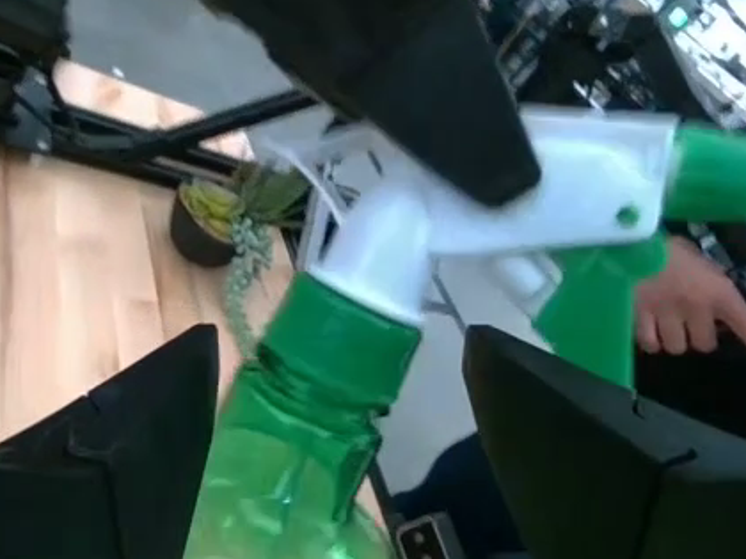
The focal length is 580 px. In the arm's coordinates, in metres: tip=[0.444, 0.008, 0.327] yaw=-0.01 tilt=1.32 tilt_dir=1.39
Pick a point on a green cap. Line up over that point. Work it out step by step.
Green cap: at (729, 162)
Where the gripper would land: (347, 356)
Error right in the picture ~ 0.033 m
Error up in the picture ~ 0.008 m
Picture right, in the arm's axes = (cos(yaw), sin(yaw)) = (cos(-0.01), sin(-0.01)) = (1.000, -0.010)
Picture up, in the arm's axes = (-sin(yaw), cos(yaw)) = (0.010, 1.000)
Move = error right * picture right + error up * picture up = 0.033 * (1.000, -0.010) + 0.008 * (0.010, 1.000) = (0.033, 0.008) m
New position = tip + move = (0.444, 0.008) + (0.033, 0.008) = (0.477, 0.016) m
Distance to move = sqrt(0.033**2 + 0.008**2) = 0.034 m
Lined up already (within 0.02 m)? 0.034 >= 0.02, so no
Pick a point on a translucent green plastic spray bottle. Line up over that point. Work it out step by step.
Translucent green plastic spray bottle: at (567, 247)
Where the gripper would land: (347, 356)
Error right in the picture ~ 0.023 m
Error up in the picture ~ 0.008 m
Picture right, in the arm's axes = (cos(yaw), sin(yaw)) = (cos(-0.01), sin(-0.01)) = (1.000, -0.010)
Picture up, in the arm's axes = (-sin(yaw), cos(yaw)) = (0.010, 1.000)
Move = error right * picture right + error up * picture up = 0.023 * (1.000, -0.010) + 0.008 * (0.010, 1.000) = (0.023, 0.008) m
New position = tip + move = (0.444, 0.008) + (0.023, 0.008) = (0.467, 0.016) m
Distance to move = sqrt(0.023**2 + 0.008**2) = 0.024 m
Lined up already (within 0.02 m)? 0.024 >= 0.02, so no
